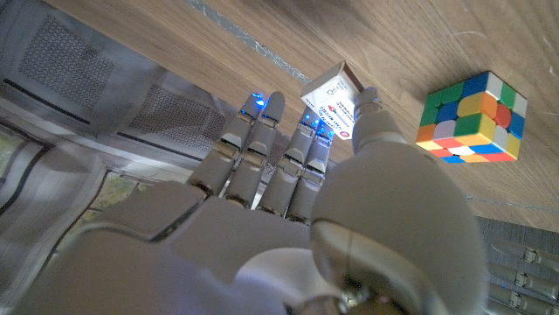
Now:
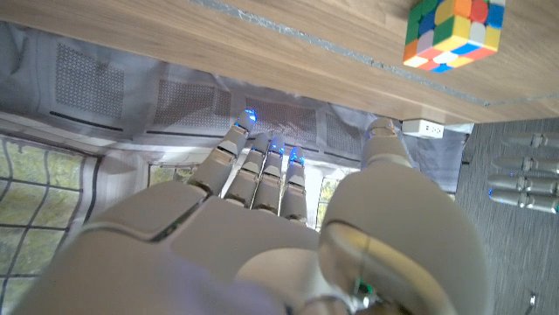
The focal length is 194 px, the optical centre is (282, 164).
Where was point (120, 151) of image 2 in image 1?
[77, 146]
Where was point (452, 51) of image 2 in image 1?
[471, 147]
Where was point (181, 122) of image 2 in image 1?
[161, 133]
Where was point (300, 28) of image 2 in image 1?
[314, 78]
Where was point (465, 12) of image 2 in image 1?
[491, 114]
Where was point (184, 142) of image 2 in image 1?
[158, 155]
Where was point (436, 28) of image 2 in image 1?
[458, 120]
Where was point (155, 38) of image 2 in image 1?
[159, 41]
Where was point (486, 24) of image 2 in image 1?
[508, 131]
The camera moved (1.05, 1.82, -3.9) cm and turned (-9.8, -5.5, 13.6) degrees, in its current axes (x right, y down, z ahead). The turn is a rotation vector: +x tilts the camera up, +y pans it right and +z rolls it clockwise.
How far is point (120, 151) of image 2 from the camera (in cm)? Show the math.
Same point in image 1: (77, 146)
Lens distortion: small
Without the rotation = (77, 146) rotated by (9.8, 5.5, -13.6) degrees = (109, 159)
Shift in x = 109 - 120 = -11 px
Pixels from centre = 109 - 282 = -173 px
Depth = (focal length * move right - pixels from centre * move ahead) / shift = (194 * 1.05 - (-173) * (-3.9)) / (-11) = (203.7 - 674.7) / (-11) = -471 / (-11) = 42.8 cm
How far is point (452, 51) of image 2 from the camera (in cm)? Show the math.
Same point in image 1: (471, 147)
Lens distortion: small, but non-square pixels can throw off triangulation
Depth by eye ~ 19.3 cm
